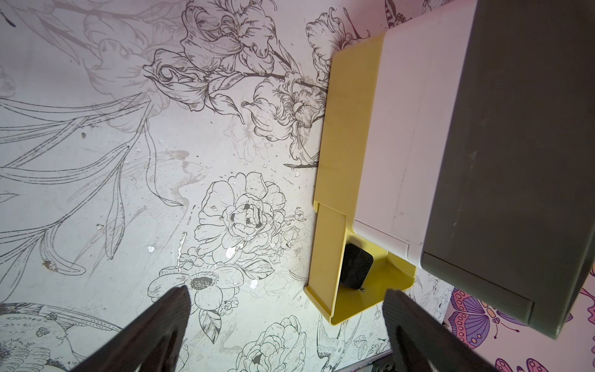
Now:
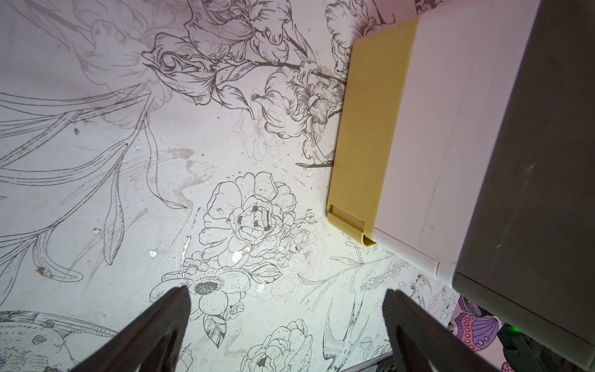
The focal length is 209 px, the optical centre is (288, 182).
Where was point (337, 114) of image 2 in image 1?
[320, 119]
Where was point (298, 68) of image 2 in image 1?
[283, 78]
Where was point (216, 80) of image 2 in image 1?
[209, 89]
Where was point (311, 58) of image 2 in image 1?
[295, 69]
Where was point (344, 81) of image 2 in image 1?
[325, 89]
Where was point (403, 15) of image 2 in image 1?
[376, 31]
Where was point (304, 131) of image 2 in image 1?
[290, 134]
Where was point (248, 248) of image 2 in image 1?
[241, 245]
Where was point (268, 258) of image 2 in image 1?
[260, 254]
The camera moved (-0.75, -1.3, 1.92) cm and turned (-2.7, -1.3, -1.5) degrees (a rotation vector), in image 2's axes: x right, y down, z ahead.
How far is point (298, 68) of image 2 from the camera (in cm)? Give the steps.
Same point in image 1: (283, 78)
Lens distortion: small, but non-square pixels can throw off triangulation
Estimated depth ≈ 21.1 cm
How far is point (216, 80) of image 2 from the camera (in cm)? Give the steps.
Same point in image 1: (209, 89)
Lens distortion: small, but non-square pixels can throw off triangulation
Estimated depth ≈ 17.9 cm
